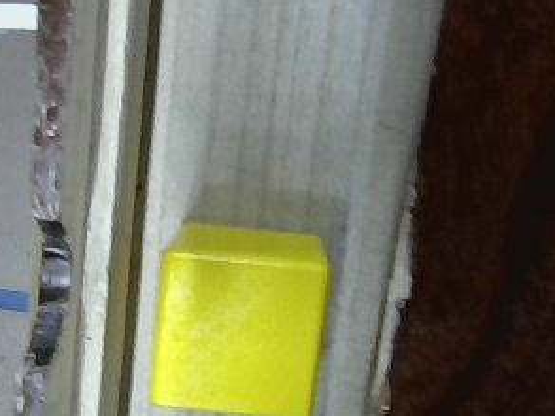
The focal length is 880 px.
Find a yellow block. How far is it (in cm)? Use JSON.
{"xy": [242, 299], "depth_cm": 25.3}
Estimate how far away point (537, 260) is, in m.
0.216
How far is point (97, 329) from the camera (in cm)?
26.6
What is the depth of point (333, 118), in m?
0.291
